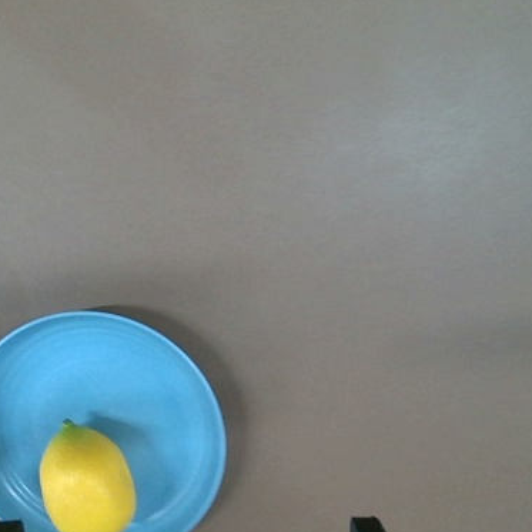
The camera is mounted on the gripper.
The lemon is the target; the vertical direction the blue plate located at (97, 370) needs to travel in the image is down.
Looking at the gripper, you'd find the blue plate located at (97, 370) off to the left in this shot.
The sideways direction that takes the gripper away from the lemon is right.
